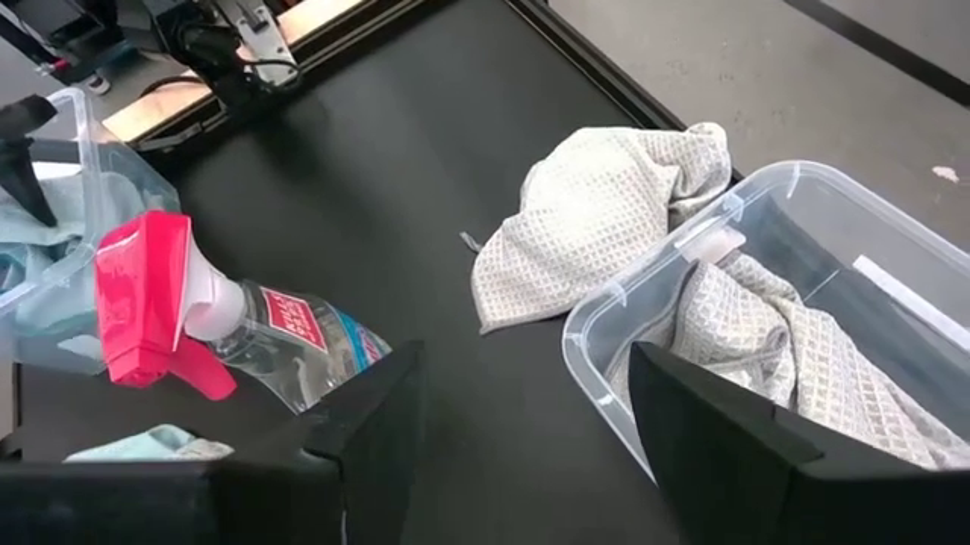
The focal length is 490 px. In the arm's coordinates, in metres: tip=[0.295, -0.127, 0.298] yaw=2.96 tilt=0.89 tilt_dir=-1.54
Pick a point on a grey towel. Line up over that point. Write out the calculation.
Grey towel: at (788, 364)
Spot straight below the gripper: (605, 487)
Offset right in the image ≈ 0.112 m
Offset up in the image ≈ 0.051 m
Image right, in the arm's axes = (cos(yaw), sin(yaw)) = (cos(2.96), sin(2.96)) = (-0.984, 0.181)
Image up, in the arm's axes = (-sin(yaw), cos(yaw)) = (-0.181, -0.984)
Move = offset right · image right + offset up · image up = 0.112 · (-0.984, 0.181) + 0.051 · (-0.181, -0.984) = (-0.119, -0.030) m
Target = tip + move = (0.295, -0.127) + (-0.119, -0.030) = (0.176, -0.157) m
Length of the move = √((-0.119)² + (-0.030)²) = 0.123 m
Lined up to begin with (within 0.02 m)? 0.123 ≥ 0.02, so no
